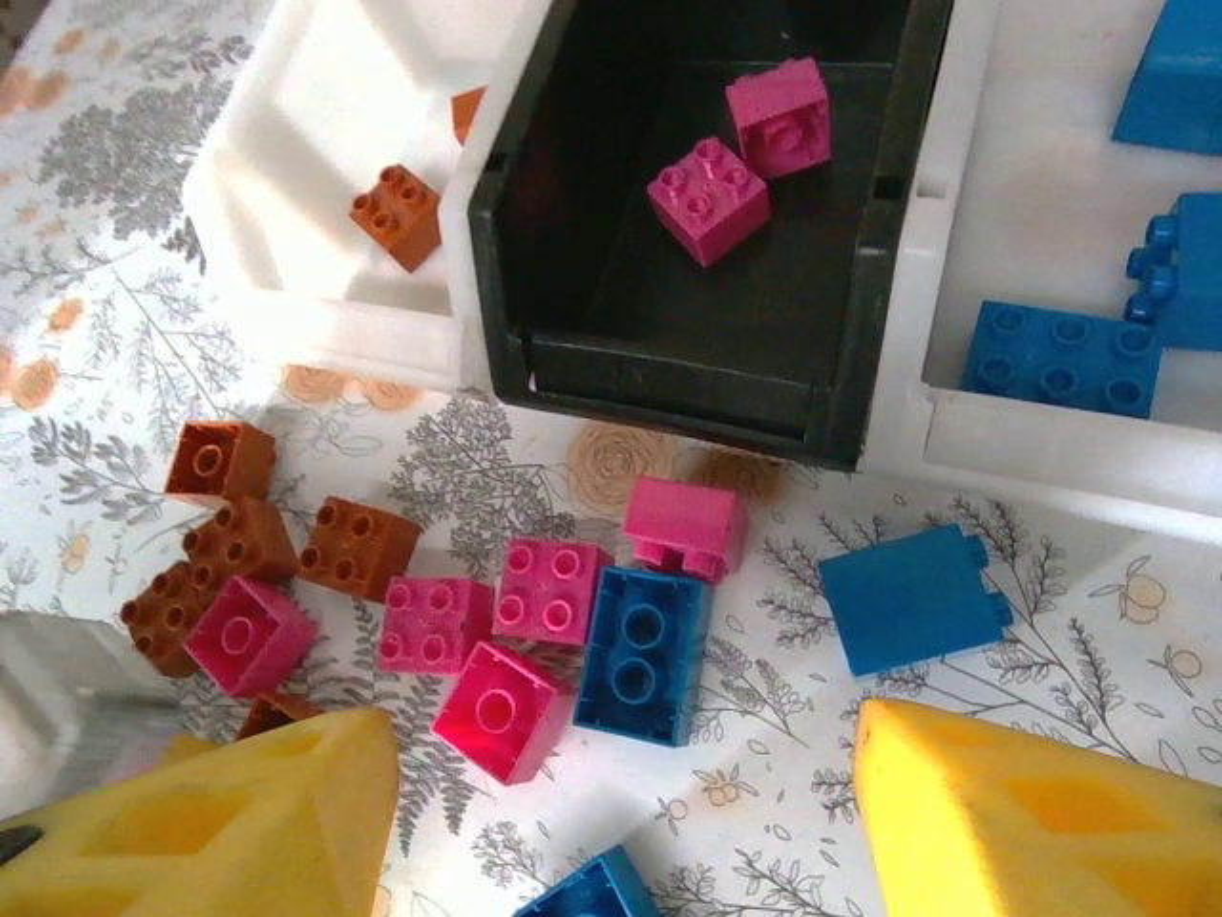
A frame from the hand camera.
(1) How long is the blue brick seen at (644, 654) from one end to the other? Roughly is fine.
Solution: approx. 48 millimeters
(2) I want to know how far the black tray is from the camera. Roughly is fine.
Solution: approx. 266 millimeters
(3) Hey, how wide's the pink brick seen at (499, 711)? Roughly is fine.
Solution: approx. 36 millimeters
(4) Ignore everything else; how wide is the blue brick seen at (644, 654)? Roughly is fine.
Solution: approx. 34 millimeters
